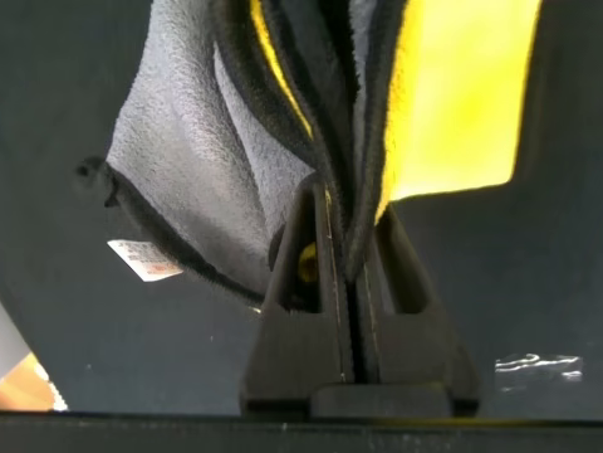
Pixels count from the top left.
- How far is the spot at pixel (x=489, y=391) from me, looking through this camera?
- about 30.6 centimeters
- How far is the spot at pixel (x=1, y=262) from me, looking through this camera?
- about 33.9 centimeters
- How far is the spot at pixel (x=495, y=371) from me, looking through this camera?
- about 29.9 centimeters
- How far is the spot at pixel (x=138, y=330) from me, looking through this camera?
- about 34.1 centimeters
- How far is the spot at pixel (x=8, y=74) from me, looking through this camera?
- about 27.0 centimeters
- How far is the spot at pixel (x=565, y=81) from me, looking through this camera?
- about 22.2 centimeters
